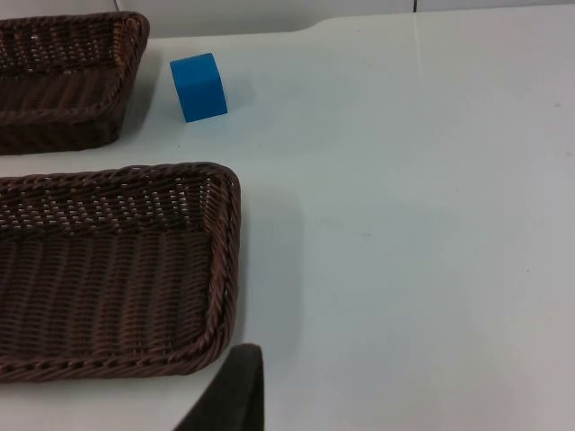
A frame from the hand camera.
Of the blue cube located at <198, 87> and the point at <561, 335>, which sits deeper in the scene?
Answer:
the blue cube located at <198, 87>
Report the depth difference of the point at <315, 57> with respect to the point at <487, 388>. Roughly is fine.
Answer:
about 29 cm
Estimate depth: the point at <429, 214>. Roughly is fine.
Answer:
about 50 cm
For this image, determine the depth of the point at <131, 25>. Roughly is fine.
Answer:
about 64 cm
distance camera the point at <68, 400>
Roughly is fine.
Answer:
about 42 cm
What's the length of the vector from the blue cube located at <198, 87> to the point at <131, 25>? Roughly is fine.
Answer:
about 13 cm
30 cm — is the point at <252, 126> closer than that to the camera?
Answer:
no
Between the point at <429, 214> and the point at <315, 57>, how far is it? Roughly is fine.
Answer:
about 28 cm
